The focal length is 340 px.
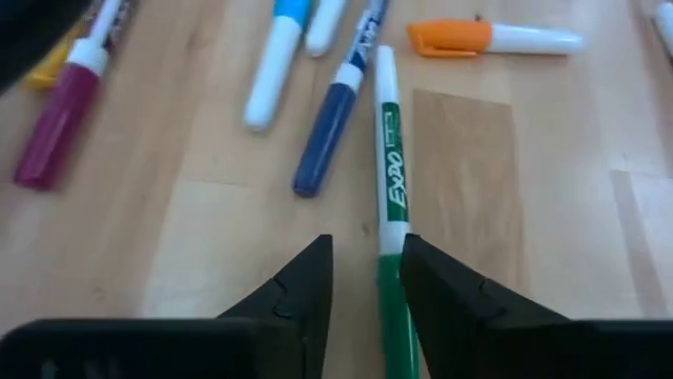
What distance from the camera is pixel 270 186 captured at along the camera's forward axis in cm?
12.6

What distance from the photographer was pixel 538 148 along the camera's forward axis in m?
0.148

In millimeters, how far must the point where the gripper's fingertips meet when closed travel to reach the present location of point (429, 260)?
27

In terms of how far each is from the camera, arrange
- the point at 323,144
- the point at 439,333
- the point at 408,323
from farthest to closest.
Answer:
1. the point at 323,144
2. the point at 408,323
3. the point at 439,333

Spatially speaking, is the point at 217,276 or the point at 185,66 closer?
the point at 217,276

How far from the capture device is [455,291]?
0.070 metres

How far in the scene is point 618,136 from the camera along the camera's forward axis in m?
0.156

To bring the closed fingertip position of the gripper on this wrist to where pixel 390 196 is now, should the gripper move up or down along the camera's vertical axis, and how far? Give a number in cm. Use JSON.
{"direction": "up", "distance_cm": 1.8}

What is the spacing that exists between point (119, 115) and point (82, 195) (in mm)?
33

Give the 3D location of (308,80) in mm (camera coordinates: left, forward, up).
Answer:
(13, 144, 48)

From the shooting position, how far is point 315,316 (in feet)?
0.234

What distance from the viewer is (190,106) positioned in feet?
0.437

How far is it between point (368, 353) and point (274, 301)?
6.1 centimetres

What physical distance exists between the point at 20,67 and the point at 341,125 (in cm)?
12.5

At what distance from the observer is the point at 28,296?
105 millimetres

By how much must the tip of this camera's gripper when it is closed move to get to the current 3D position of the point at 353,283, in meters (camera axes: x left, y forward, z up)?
(0.005, 0.009, -0.012)

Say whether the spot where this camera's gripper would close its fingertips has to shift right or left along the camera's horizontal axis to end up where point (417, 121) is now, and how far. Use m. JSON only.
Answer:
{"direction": "right", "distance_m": 0.023}

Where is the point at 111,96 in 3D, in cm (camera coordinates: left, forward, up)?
(8.8, 13.1, 3.7)

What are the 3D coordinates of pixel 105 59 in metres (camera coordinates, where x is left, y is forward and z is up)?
(0.090, 0.130, 0.051)

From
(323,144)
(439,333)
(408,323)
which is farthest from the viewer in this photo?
(323,144)

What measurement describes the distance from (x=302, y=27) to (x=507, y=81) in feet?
0.318

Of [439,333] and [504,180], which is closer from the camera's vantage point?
[439,333]

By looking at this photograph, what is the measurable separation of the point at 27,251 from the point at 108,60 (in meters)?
0.076

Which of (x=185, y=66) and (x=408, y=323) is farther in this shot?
(x=185, y=66)

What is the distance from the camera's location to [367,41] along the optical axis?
0.143 metres

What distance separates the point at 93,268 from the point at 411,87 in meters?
0.138

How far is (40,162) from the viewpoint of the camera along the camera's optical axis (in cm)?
11.0
